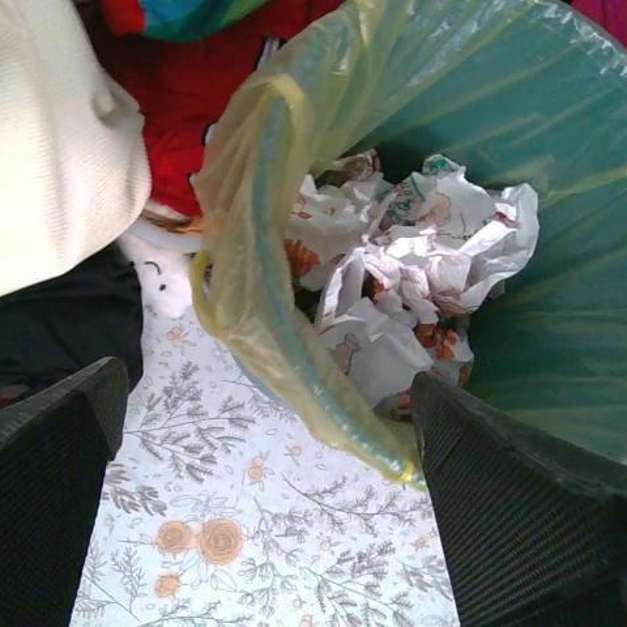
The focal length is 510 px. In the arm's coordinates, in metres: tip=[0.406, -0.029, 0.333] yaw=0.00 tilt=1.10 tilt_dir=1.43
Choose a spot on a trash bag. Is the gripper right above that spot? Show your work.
Trash bag: at (515, 88)
Where the gripper would land: (172, 402)
Offset right in the image ≈ 0.173 m
Offset up in the image ≈ 0.186 m
Image right, in the arm's axes = (cos(yaw), sin(yaw)) = (cos(0.00), sin(0.00)) = (1.000, 0.000)
Image up, in the arm's axes = (-sin(yaw), cos(yaw)) = (0.000, 1.000)
Move = offset right · image right + offset up · image up = 0.173 · (1.000, 0.000) + 0.186 · (0.000, 1.000) = (0.173, 0.186) m
New position = tip + move = (0.406, -0.029) + (0.173, 0.186) = (0.579, 0.157) m
Distance to move = √(0.173² + 0.186²) = 0.254 m
Lined up (within 0.02 m)? 0.254 ≥ 0.02, so no
